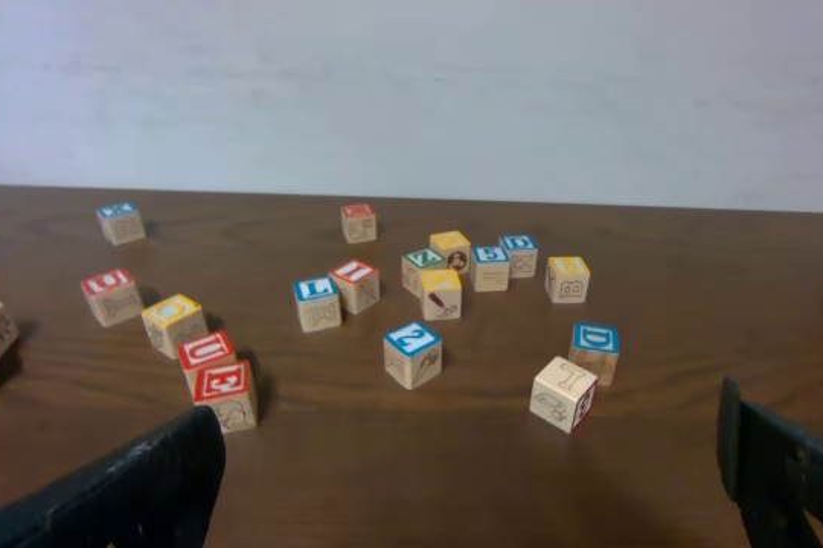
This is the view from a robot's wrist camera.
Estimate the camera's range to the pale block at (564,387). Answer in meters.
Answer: 0.306m.
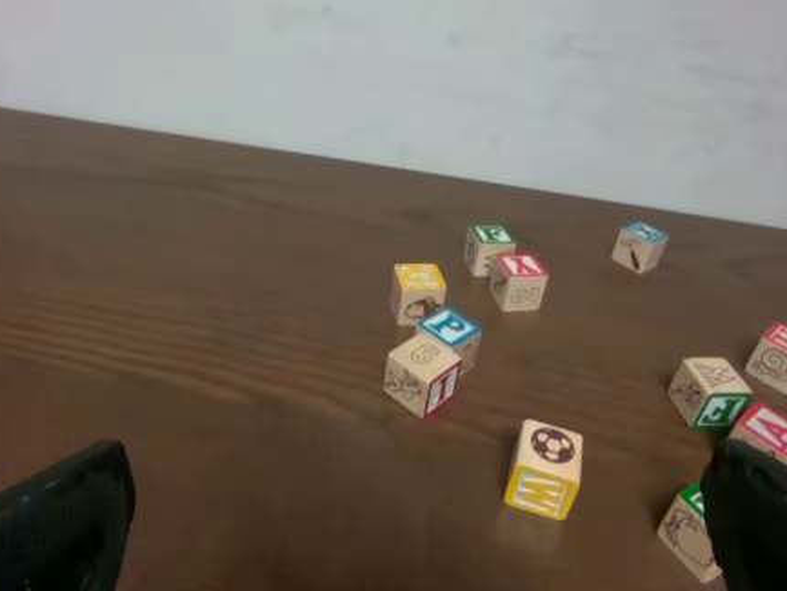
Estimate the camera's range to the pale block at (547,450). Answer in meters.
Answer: 0.279m.
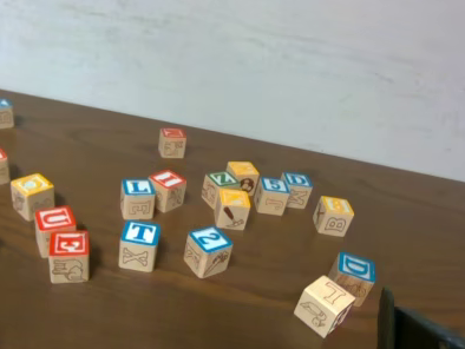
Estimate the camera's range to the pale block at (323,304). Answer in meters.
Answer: 0.291m.
